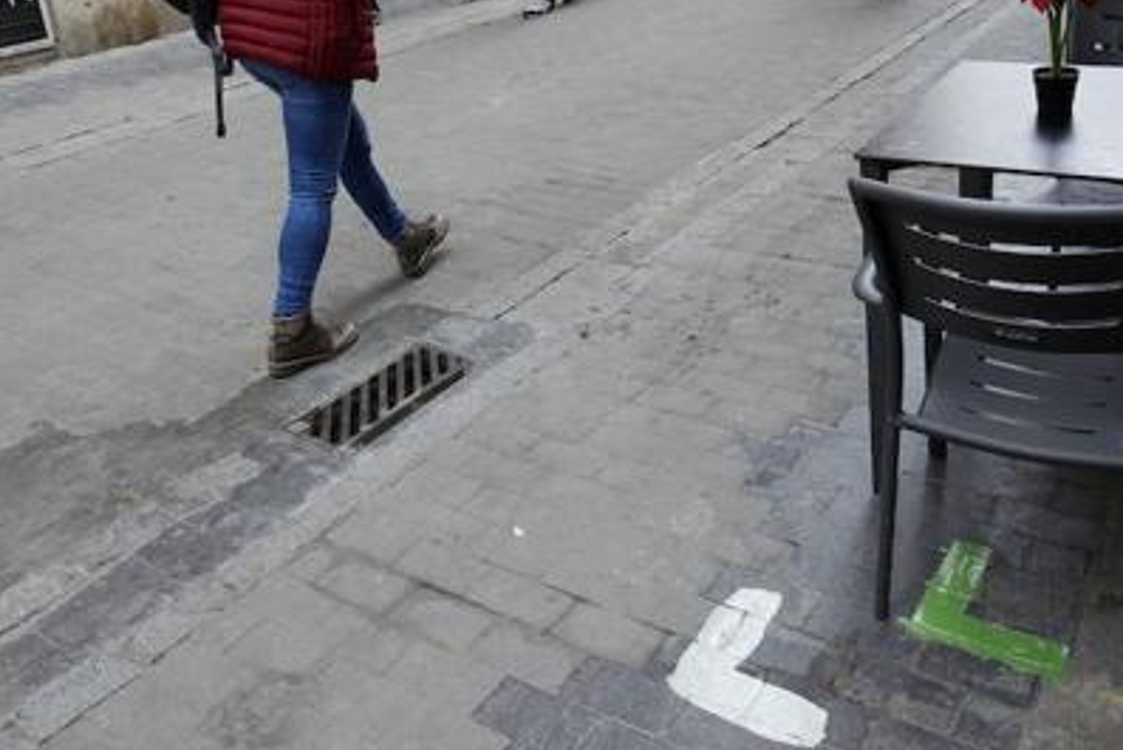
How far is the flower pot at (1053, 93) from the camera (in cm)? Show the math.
Opposite edges: (1055, 67), (1055, 129)
Real span ≈ 15.0 cm
Span in the image = 129 - 67 = 62 px
Focal length ≈ 1200 px
Distance = focal length × real span / span in the image = 1200 × 15.0 / 62 = 290.3 cm
